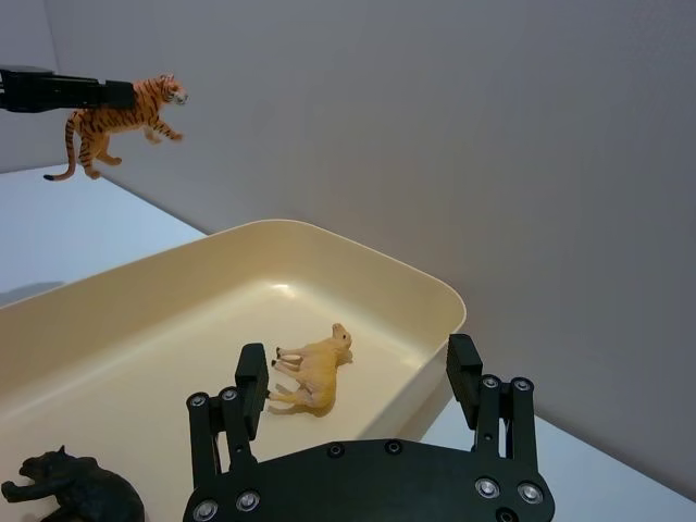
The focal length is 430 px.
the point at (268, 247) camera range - 467 mm
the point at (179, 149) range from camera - 556 mm
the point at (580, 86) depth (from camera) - 278 mm
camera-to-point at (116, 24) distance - 543 mm
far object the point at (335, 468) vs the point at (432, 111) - the point at (432, 111)
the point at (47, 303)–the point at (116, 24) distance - 413 mm
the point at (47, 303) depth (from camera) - 315 mm
